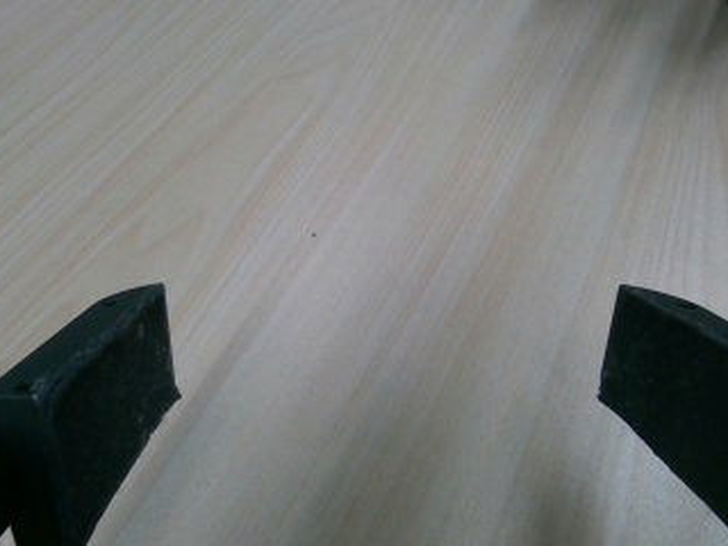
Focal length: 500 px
Prompt: Can you tell if the spot at 167,451 is more than 0.2 m away from the camera? Return a boolean.
Response: false

Prompt: Answer this for the image: the spot at 701,62 closer to the camera than the spot at 508,387? Return a boolean.
Response: false

Prompt: Compare the spot at 403,376 with the spot at 73,135: which one is closer to the camera?
Response: the spot at 403,376

Prompt: What's the 3D distance the spot at 371,278 to the spot at 403,376? Roughly is fine.
Response: 0.03 m

Prompt: Between the spot at 267,522 and the spot at 701,62, what's the distance? Roughly is fine.
Response: 0.21 m

